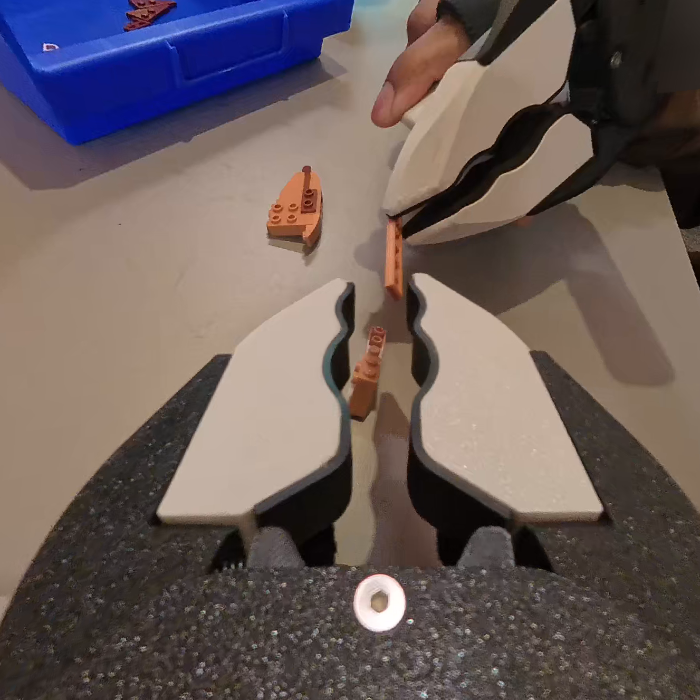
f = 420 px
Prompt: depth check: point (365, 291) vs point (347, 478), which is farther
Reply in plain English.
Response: Of the pair point (365, 291) and point (347, 478), the one farther out is point (365, 291).

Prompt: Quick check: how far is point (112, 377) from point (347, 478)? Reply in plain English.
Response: distance from point (112, 377) to point (347, 478) is roughly 13.5 cm

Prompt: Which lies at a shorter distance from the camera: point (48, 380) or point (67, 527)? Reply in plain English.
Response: Point (48, 380) and point (67, 527) differ in depth, and the closer of them is point (67, 527).

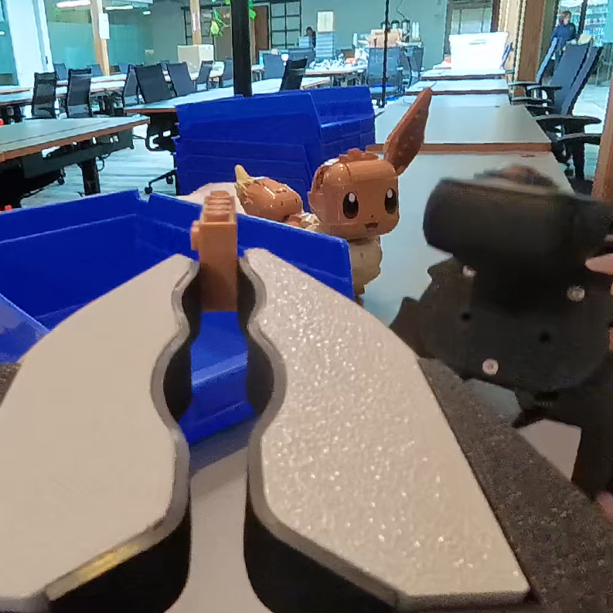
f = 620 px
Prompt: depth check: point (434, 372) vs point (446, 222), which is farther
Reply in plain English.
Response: Of the pair point (434, 372) and point (446, 222), the one farther out is point (446, 222).

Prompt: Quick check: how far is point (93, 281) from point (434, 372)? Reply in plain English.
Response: distance from point (93, 281) to point (434, 372) is roughly 53.8 cm

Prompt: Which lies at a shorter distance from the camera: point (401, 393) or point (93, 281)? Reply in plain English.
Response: Point (401, 393) and point (93, 281) differ in depth, and the closer of them is point (401, 393).

